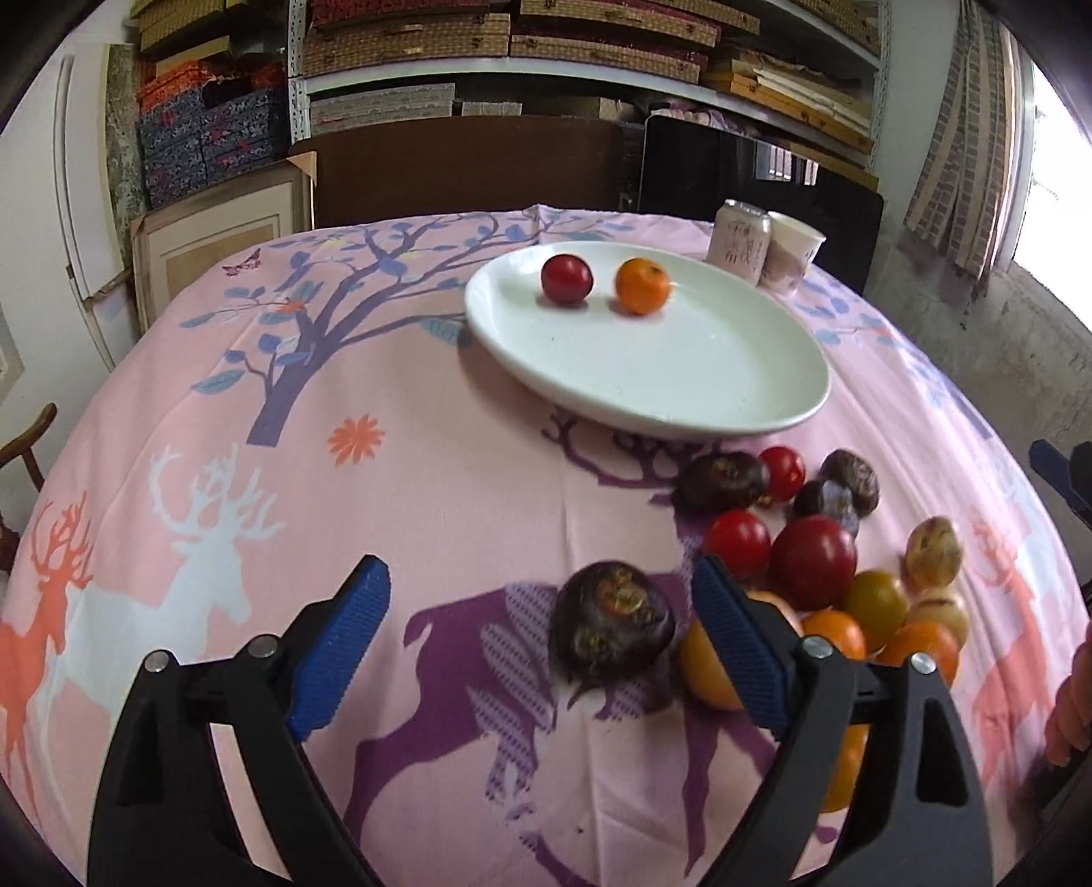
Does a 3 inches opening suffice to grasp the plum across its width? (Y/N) Y
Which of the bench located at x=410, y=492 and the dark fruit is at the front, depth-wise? the dark fruit
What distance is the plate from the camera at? 9.9 inches
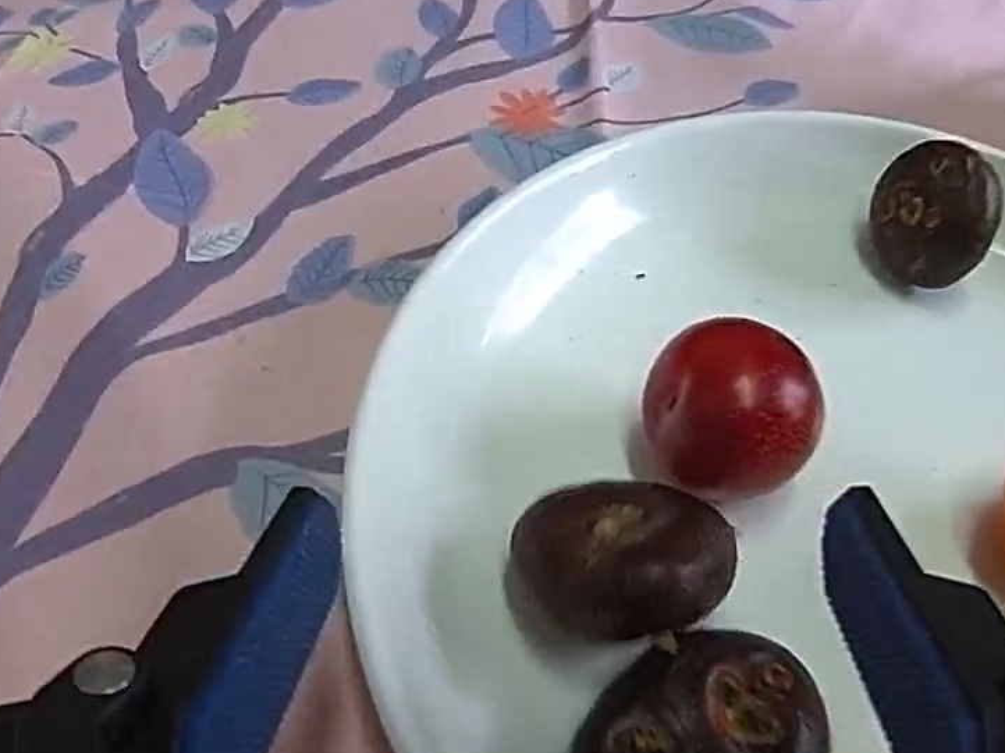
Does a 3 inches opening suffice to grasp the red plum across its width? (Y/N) Y
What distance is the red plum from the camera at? 6.7 inches
